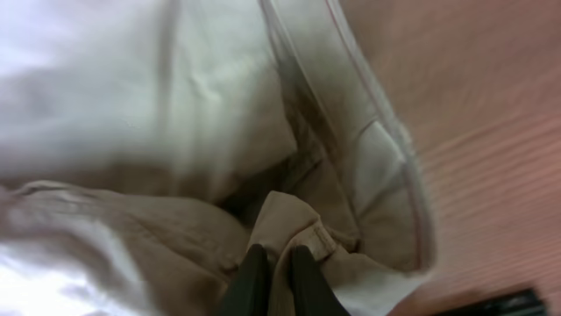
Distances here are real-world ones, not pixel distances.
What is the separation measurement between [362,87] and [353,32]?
0.039 metres

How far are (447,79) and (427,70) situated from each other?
0.017 metres

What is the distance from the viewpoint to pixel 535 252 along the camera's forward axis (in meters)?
0.274

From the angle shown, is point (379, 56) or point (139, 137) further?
point (139, 137)

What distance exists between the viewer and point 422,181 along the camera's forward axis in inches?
9.58

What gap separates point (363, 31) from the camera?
0.196 m

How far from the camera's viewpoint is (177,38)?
0.653ft

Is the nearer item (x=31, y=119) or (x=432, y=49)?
(x=432, y=49)

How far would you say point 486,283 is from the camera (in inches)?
11.50

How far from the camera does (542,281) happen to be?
0.289m

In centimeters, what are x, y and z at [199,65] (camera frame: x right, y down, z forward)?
(-5.7, -6.7, 20.7)

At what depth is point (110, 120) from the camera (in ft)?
0.743

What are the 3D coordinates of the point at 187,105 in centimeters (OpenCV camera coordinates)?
(-7.0, -3.9, 21.8)

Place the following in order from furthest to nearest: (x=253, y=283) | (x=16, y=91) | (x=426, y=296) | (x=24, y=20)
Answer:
(x=426, y=296) > (x=16, y=91) > (x=24, y=20) > (x=253, y=283)

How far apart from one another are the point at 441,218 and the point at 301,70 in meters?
0.186

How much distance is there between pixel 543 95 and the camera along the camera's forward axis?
0.694 ft

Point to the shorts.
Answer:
(175, 88)

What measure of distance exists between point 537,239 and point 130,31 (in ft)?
1.291
